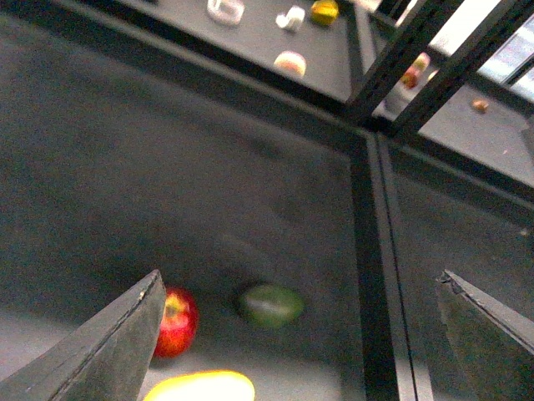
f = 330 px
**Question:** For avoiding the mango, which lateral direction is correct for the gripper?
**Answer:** right

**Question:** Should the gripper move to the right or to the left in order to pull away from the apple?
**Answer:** right

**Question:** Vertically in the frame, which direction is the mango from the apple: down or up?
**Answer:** down

